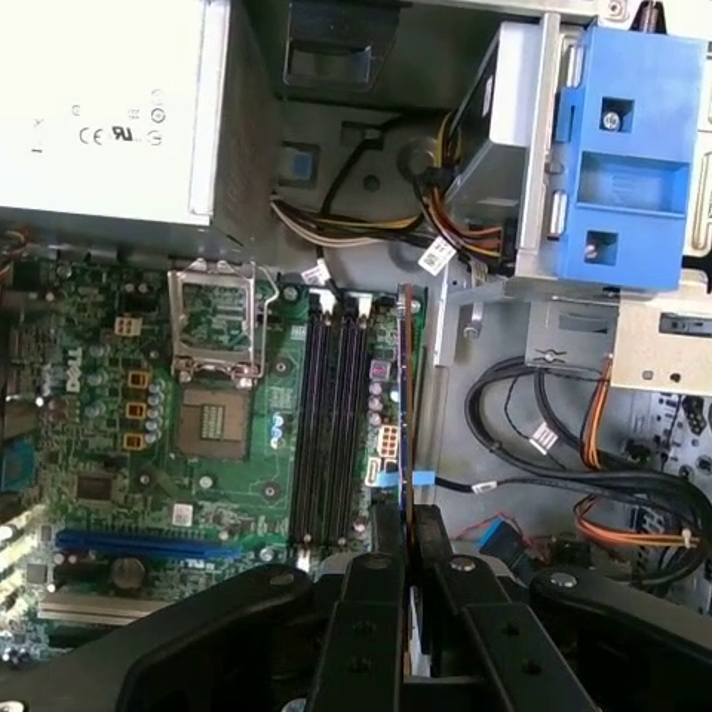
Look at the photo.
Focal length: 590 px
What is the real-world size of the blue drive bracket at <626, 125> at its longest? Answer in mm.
81 millimetres
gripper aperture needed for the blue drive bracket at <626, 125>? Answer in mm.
42 millimetres
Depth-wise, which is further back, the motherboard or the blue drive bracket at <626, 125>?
the motherboard
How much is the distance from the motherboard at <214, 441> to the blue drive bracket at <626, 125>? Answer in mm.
267 millimetres
